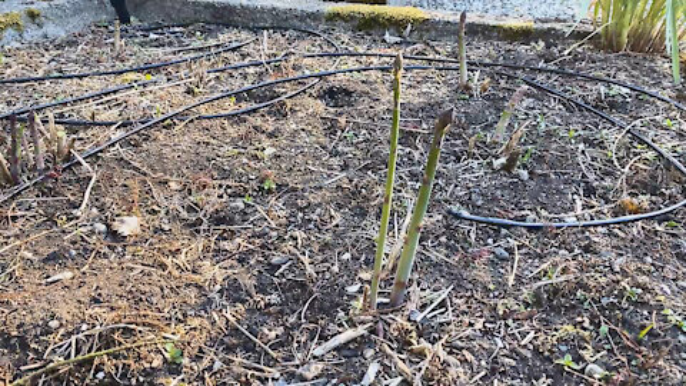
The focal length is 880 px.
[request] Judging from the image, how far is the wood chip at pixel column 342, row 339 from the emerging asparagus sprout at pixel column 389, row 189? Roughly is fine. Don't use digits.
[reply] Six inches
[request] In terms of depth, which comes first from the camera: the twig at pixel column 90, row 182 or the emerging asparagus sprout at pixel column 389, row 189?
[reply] The emerging asparagus sprout
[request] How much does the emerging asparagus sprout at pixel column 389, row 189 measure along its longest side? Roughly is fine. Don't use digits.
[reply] Nine inches
